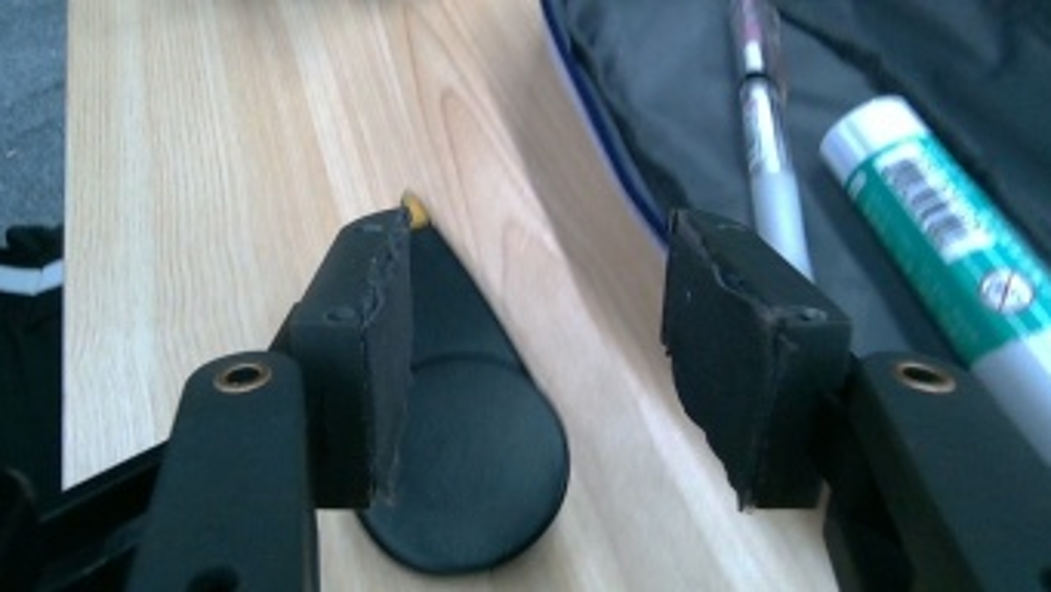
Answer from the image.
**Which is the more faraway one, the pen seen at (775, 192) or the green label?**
the pen

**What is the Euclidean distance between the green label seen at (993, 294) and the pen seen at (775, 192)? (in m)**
0.053 metres

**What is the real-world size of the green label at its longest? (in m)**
0.055 metres

